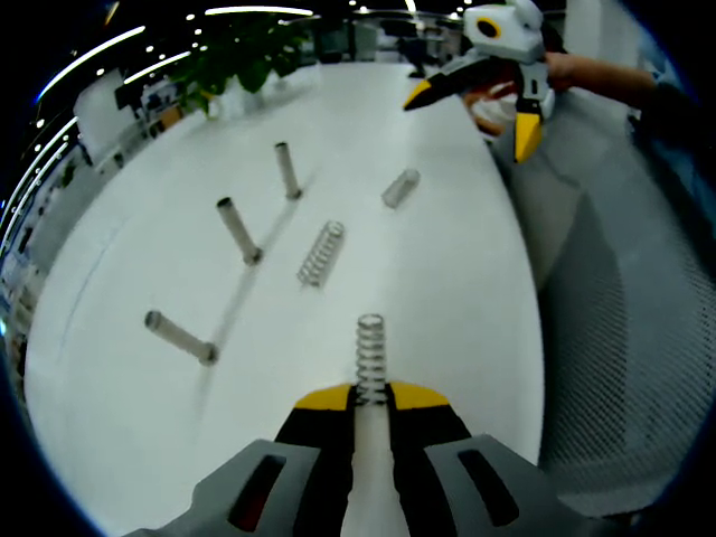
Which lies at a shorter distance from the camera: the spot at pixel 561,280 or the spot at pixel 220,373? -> the spot at pixel 220,373
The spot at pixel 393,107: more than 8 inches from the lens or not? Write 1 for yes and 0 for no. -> 1
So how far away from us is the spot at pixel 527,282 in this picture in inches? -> 6.1 inches
